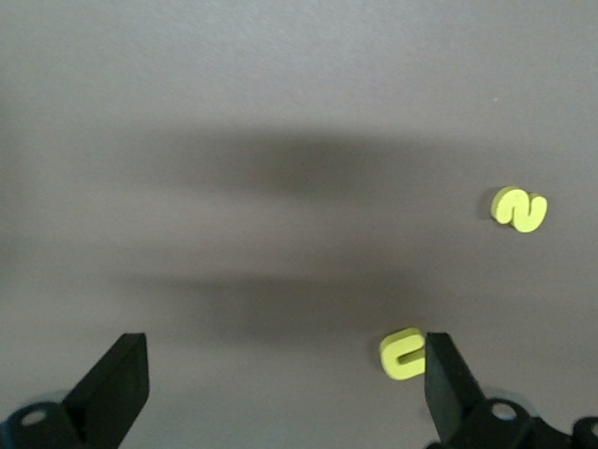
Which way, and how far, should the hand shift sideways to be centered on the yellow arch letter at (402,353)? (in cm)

From here, 5.5 cm right.

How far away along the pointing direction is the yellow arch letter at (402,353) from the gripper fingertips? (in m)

0.077 m in the pointing direction.

